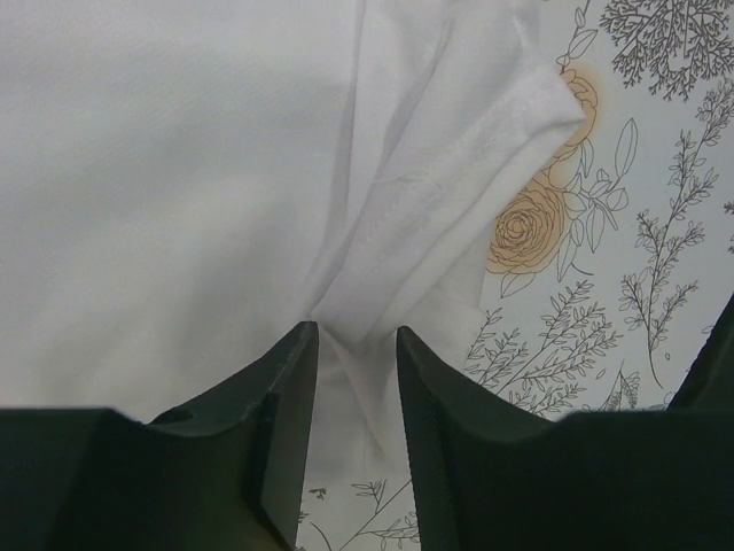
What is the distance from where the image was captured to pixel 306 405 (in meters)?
0.142

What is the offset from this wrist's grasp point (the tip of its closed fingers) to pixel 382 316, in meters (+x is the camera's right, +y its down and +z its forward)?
(0.010, -0.005, 0.009)

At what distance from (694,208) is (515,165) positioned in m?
0.093

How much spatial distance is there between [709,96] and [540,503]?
18.8cm

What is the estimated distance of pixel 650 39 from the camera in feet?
0.505

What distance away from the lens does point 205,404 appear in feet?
0.264

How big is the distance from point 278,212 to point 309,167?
0.059 feet

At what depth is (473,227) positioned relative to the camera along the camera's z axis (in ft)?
0.487

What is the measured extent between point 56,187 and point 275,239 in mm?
67

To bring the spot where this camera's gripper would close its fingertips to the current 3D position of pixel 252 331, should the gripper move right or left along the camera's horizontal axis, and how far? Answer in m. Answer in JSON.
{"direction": "left", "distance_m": 0.036}

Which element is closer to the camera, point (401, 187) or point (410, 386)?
point (410, 386)

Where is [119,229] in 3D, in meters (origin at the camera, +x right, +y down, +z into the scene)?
(-0.075, -0.016, 0.141)

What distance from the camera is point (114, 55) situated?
126mm

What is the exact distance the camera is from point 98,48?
125 mm

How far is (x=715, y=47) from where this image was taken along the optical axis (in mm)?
159

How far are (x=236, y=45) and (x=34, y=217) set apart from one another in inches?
3.16

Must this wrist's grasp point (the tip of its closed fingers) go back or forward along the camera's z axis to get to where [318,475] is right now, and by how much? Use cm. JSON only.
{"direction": "forward", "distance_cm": 3.7}

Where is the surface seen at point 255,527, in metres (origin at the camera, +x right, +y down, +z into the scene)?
(-0.017, 0.042, 0.075)

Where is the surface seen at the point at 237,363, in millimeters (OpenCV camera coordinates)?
(-43, 30, 162)

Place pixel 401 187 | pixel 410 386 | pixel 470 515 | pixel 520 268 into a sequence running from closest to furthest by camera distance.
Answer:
pixel 470 515
pixel 410 386
pixel 401 187
pixel 520 268

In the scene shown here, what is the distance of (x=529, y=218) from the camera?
16.7 cm

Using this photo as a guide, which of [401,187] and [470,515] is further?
[401,187]

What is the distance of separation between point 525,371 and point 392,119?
0.118 m

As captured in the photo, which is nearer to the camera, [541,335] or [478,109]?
[478,109]

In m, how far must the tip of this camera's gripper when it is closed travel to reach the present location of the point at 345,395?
0.038

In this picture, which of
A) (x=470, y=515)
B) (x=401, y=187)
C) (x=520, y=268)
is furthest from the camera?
(x=520, y=268)

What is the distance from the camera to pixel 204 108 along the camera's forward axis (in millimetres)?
134
